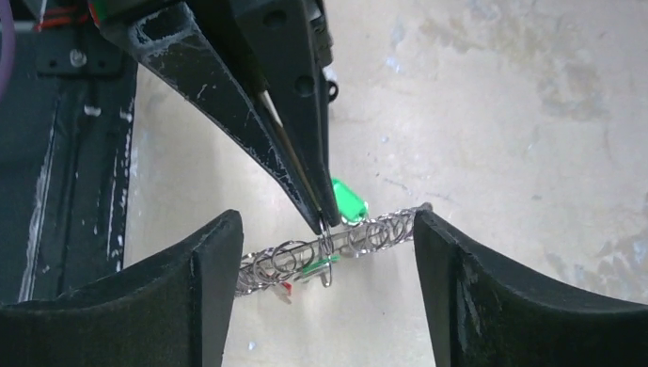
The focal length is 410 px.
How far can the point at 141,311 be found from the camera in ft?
0.234

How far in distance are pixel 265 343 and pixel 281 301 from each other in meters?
0.033

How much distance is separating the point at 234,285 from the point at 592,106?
44.7 cm

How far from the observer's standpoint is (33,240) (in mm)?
312

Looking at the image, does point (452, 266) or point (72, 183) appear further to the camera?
point (72, 183)

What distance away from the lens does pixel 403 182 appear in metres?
0.371

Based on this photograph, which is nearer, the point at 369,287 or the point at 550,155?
the point at 369,287

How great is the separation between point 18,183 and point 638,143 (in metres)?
0.582

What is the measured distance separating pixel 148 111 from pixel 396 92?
23.3cm

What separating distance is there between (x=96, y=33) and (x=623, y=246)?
1.733ft

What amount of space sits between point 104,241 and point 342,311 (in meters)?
0.195

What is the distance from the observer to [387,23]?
430mm

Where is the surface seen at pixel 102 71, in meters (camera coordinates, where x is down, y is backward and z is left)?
(-0.100, -0.362, 0.196)

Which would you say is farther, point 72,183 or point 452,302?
point 72,183

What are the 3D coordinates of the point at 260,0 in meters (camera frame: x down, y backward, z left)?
(-0.053, -0.116, 0.018)

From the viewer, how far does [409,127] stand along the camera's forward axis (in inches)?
15.41

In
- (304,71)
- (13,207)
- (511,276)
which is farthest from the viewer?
(13,207)

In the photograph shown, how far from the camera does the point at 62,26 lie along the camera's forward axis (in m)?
0.370

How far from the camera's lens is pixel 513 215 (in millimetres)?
373

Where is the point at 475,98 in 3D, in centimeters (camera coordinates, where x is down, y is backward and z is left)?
(-8.7, -41.2, -15.5)

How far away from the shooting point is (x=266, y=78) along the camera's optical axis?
0.472 feet

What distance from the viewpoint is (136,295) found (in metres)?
0.074

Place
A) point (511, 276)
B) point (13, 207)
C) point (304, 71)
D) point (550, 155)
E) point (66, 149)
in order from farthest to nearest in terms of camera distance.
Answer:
point (550, 155), point (66, 149), point (13, 207), point (304, 71), point (511, 276)
